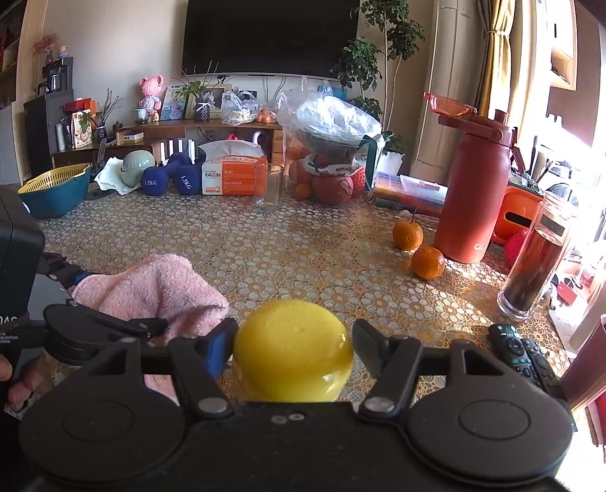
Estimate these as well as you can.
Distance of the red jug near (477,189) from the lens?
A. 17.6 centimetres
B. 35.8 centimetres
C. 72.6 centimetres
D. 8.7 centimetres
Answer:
B
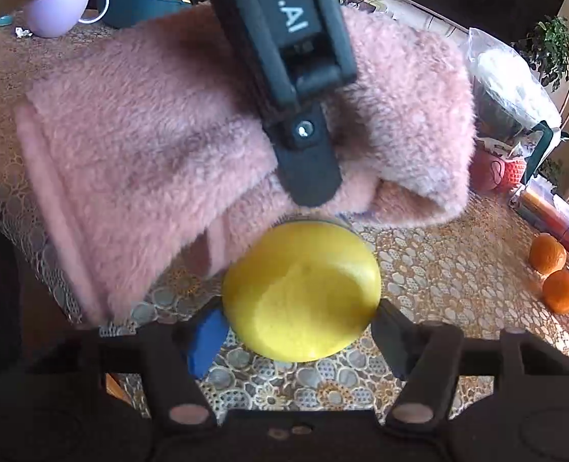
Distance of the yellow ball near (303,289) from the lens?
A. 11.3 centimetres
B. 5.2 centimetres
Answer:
A
